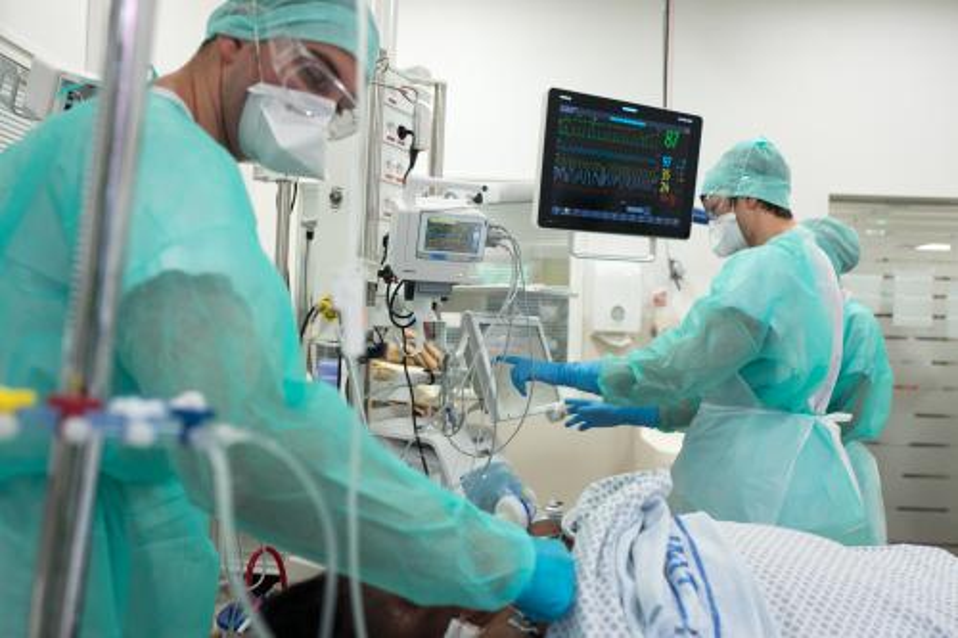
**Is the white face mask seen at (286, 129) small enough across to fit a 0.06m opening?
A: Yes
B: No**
B

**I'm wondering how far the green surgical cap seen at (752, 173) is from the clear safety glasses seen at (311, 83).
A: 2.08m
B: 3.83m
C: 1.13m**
C

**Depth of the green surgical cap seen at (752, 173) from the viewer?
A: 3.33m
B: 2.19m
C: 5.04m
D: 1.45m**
B

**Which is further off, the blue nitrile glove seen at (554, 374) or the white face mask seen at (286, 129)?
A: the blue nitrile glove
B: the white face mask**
A

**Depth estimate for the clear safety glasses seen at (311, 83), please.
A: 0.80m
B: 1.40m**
B

